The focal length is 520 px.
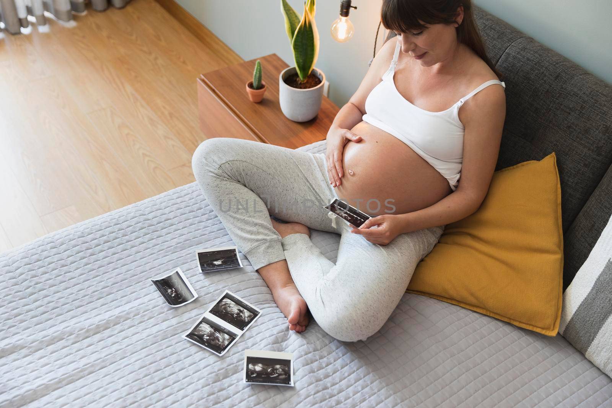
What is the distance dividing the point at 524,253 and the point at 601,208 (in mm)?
209

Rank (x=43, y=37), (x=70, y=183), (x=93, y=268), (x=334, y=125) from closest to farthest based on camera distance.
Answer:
(x=93, y=268) < (x=334, y=125) < (x=70, y=183) < (x=43, y=37)

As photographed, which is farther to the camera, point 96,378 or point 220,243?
point 220,243

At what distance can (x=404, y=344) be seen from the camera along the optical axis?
4.13ft

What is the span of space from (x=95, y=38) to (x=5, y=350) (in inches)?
89.4

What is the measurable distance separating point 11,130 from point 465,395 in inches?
84.9

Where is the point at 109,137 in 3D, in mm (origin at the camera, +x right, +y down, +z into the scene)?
(-881, -301, 2354)

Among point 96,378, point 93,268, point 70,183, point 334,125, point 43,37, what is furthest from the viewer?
point 43,37

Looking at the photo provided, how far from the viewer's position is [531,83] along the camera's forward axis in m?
1.39

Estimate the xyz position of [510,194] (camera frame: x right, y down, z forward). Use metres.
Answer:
(0.54, -0.02, 1.38)

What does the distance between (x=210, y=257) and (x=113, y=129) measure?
1259mm

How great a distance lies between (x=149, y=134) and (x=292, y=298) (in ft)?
4.53

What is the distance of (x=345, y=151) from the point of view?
152cm

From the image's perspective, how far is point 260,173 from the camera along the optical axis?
150 cm

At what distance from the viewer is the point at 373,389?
3.84 feet

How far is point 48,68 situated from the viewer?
2711 millimetres

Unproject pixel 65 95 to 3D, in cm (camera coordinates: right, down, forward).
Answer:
(-117, -53, 255)

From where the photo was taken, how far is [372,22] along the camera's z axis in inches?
77.3

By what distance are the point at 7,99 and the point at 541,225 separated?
2.38 m

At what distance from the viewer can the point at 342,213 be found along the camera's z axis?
1.40m

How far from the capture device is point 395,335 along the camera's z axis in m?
1.28

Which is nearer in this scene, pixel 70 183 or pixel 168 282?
pixel 168 282

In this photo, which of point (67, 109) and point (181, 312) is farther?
point (67, 109)
